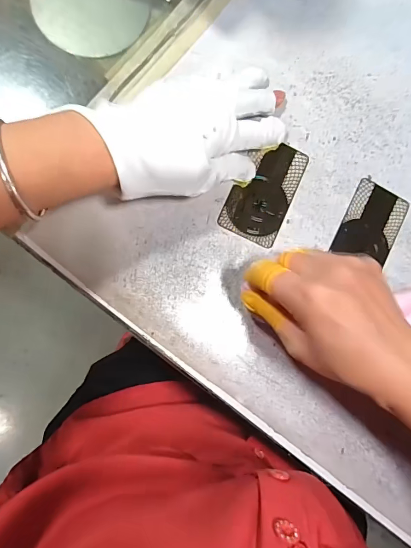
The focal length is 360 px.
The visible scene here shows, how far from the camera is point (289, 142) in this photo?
30.3 cm

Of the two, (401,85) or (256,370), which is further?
(401,85)

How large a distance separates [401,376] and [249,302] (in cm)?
10.2

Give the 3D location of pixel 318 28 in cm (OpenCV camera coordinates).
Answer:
(9.7, -21.1, 31.2)

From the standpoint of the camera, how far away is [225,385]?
27.8 cm

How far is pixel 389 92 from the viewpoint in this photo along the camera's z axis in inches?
12.60

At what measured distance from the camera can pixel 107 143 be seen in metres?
0.211

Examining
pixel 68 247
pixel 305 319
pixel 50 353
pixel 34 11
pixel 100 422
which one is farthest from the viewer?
pixel 50 353

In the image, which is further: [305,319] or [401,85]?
[401,85]

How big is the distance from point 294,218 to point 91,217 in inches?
6.31

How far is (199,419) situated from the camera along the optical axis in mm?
359

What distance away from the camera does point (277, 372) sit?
0.934 ft

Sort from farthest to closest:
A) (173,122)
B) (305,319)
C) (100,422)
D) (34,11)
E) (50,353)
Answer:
(50,353), (100,422), (34,11), (173,122), (305,319)

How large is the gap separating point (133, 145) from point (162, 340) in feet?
0.457

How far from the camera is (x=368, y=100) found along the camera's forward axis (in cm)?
31.7

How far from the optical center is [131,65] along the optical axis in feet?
0.950

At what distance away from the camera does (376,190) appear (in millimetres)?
309

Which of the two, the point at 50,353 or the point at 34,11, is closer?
the point at 34,11

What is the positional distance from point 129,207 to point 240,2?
196mm

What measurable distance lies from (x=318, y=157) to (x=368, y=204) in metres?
0.058

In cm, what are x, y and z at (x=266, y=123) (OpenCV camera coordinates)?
(4.8, -11.8, 28.4)

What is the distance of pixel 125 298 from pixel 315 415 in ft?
0.573

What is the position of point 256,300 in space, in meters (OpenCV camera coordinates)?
(0.035, 0.018, 0.253)
